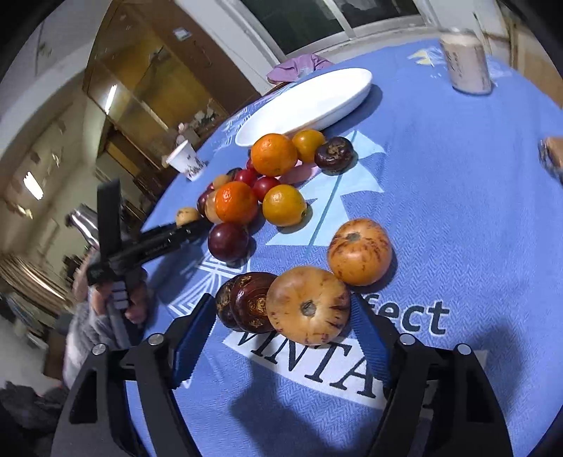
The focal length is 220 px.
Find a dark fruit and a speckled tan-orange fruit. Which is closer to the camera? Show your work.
Dark fruit: at (251, 288), depth ≈ 13.2 cm
Speckled tan-orange fruit: at (360, 251), depth ≈ 10.7 cm
Depths: 10.7 < 13.2
Closer: speckled tan-orange fruit
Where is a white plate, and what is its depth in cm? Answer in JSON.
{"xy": [321, 100], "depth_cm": 33.0}
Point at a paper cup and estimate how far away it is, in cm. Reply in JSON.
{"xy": [184, 159], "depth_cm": 43.8}
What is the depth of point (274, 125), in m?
0.369
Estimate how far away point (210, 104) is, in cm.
121.2
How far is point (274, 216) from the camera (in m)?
0.180
